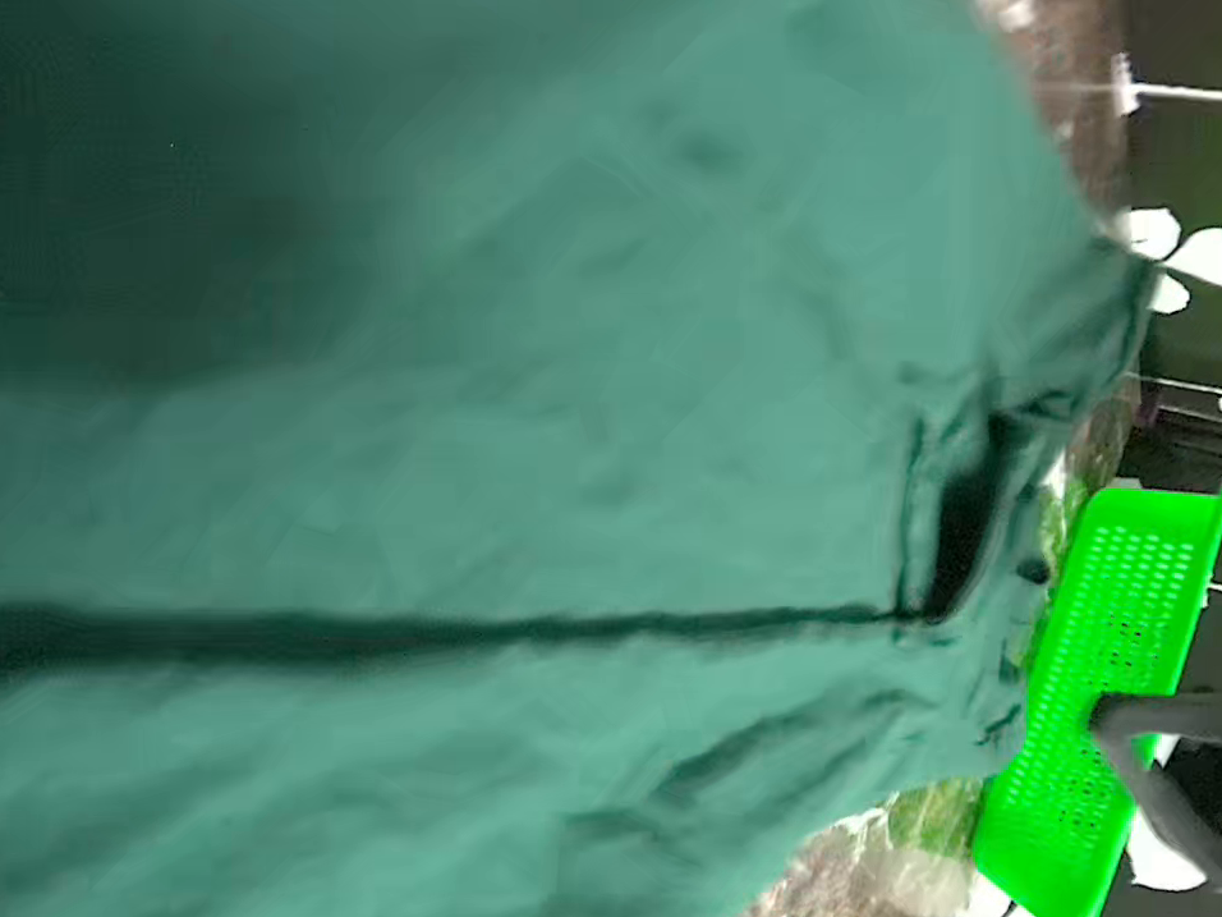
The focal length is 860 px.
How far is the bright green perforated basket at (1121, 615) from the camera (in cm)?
62.0
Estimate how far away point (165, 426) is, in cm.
10.2
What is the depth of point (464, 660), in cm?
14.4
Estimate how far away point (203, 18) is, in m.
0.089
